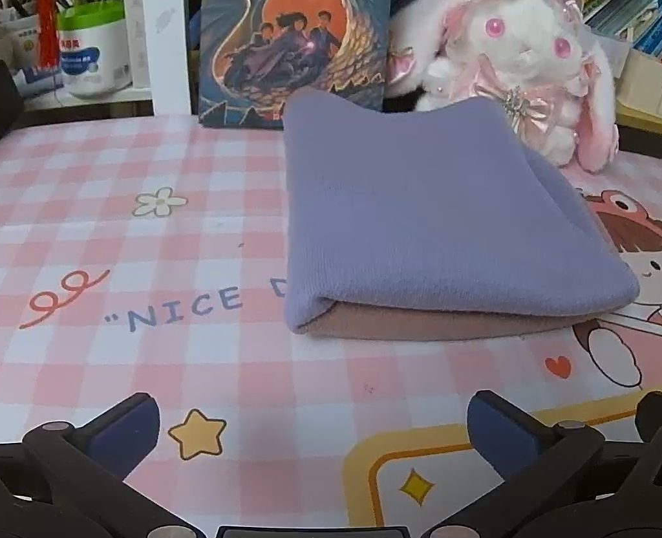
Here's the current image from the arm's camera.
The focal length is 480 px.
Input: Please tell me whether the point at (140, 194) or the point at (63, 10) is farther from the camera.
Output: The point at (63, 10).
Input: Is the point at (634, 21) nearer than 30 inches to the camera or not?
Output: Yes.
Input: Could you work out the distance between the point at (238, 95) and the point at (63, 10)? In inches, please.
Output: 12.2 inches.
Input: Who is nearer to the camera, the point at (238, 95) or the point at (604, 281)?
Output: The point at (604, 281).
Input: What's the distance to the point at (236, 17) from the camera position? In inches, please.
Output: 14.6 inches.
